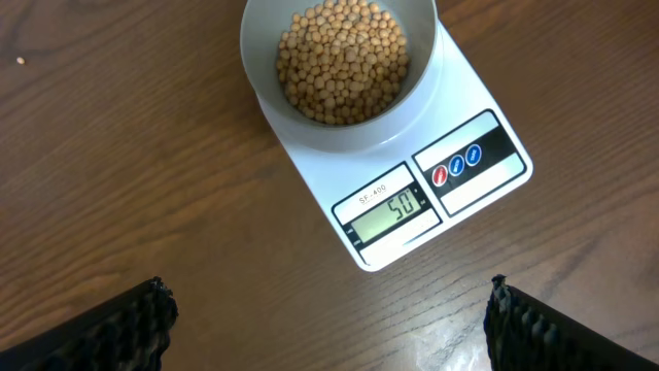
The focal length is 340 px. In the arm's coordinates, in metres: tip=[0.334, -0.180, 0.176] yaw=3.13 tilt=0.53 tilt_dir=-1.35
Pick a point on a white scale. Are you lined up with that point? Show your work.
White scale: pixel (399, 189)
Where the gripper would land: (359, 242)
Offset right in the image ≈ 0.030 m
Offset up in the image ≈ 0.041 m
Image right, in the arm's axes = (cos(yaw), sin(yaw)) = (cos(3.13), sin(3.13)) = (-1.000, 0.012)
Image up, in the arm's axes = (-sin(yaw), cos(yaw)) = (-0.012, -1.000)
Move = offset right · image right + offset up · image up = 0.030 · (-1.000, 0.012) + 0.041 · (-0.012, -1.000) = (-0.030, -0.041) m
Goal = tip + move = (0.334, -0.180) + (-0.030, -0.041) = (0.304, -0.221) m
Distance to move = √((-0.030)² + (-0.041)²) = 0.051 m
Lined up (within 0.02 m)? 0.051 ≥ 0.02, so no
